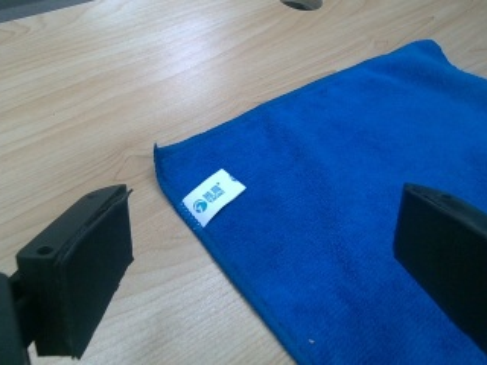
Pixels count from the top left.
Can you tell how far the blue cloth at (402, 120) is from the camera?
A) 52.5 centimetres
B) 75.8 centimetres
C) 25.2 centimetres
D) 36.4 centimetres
C
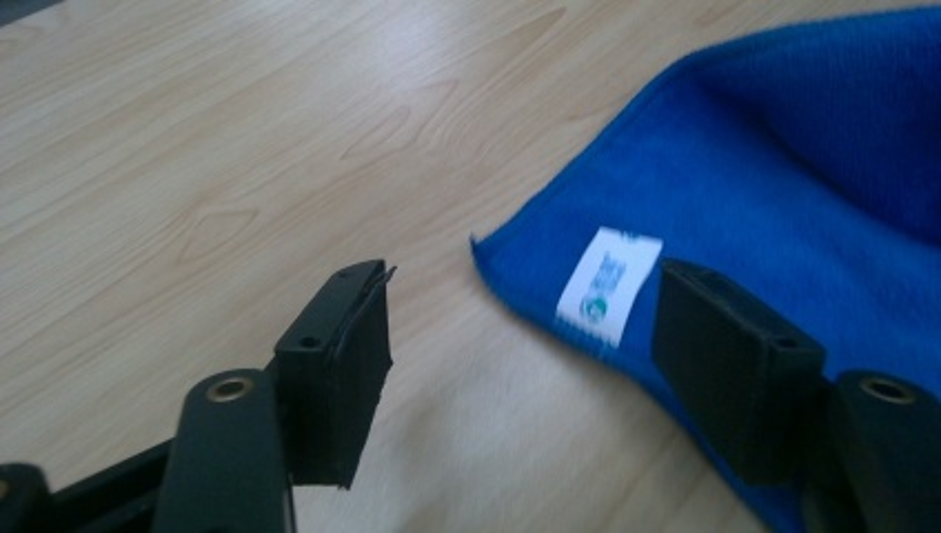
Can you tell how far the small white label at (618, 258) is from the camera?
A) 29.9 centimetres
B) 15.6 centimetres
B
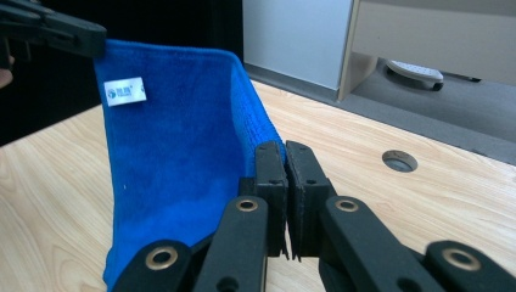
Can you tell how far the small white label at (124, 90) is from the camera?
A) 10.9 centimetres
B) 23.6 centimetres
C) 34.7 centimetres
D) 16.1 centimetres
B
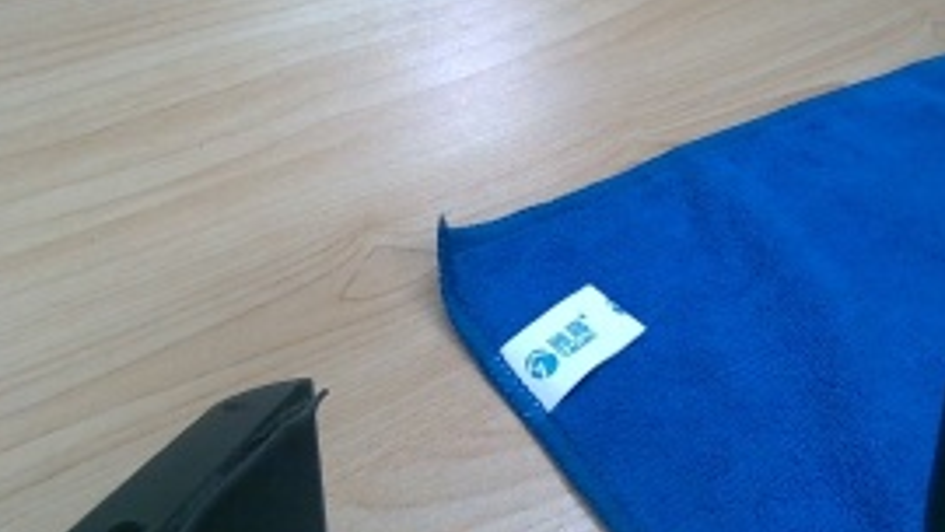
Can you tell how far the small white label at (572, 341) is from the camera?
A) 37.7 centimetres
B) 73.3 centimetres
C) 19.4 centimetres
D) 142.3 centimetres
C
